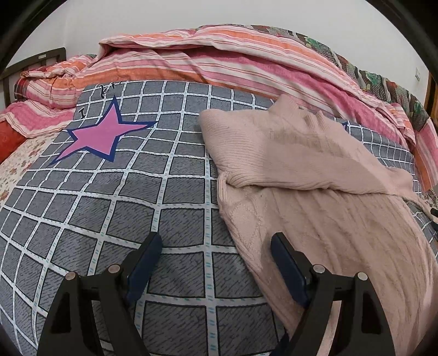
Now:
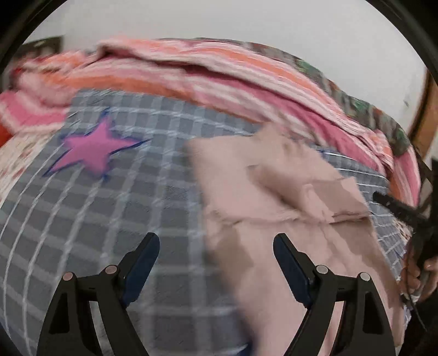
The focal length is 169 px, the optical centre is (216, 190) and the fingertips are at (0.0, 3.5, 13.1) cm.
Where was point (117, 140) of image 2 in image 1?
[125, 125]
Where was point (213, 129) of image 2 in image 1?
[226, 105]
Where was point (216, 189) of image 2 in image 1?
[229, 159]
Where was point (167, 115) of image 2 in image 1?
[176, 97]
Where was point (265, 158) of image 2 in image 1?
[283, 131]
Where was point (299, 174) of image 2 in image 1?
[322, 147]
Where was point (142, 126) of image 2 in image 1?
[150, 110]
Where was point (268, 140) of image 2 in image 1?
[285, 113]
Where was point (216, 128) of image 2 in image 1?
[229, 104]
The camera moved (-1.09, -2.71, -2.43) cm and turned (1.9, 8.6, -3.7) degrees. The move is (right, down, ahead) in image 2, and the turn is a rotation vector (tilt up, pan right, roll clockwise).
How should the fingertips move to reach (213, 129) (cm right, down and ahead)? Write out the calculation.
Match in image 1: (226, 105)
Lens distortion: too large to triangulate
Depth by eye ≈ 29.8 cm
Right of the camera ≈ -0.6 cm
Down from the camera ≈ -11.3 cm
Offset = (right, down, depth) − fingertips = (-0.6, -11.3, 29.8) − (0.0, 3.5, 13.1) = (-0.6, -14.8, 16.7) cm
Between the fingers? no
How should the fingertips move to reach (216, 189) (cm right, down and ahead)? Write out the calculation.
Match in image 1: (229, 159)
Lens distortion: small
With the camera's turn undone = (229, 159) rotated by (-1.9, -8.6, 3.7) degrees = (205, 165)
Shift in y = 165 − 189 = -24 px
Pixels from centre = 165 − 190 = -25 px
Depth = (focal length × move down − pixels from centre × move ahead) / shift = (169 × (-2.71) − (-25) × (-2.43)) / (-24) = (-457.99 − 60.75) / (-24) = -518.74 / (-24) = 21.6 cm
Right of the camera = (x − centre x) × depth / focal length = (216 − 216) × 21.6 / 169 = 0.0 cm
Down from the camera = (y − centre y) × depth / focal length = (189 − 190) × 21.6 / 169 = -0.1 cm
Offset = (right, down, depth) − fingertips = (0.0, -0.1, 21.6) − (0.0, 3.5, 13.1) = (0.0, -3.6, 8.5) cm
Between the fingers? no
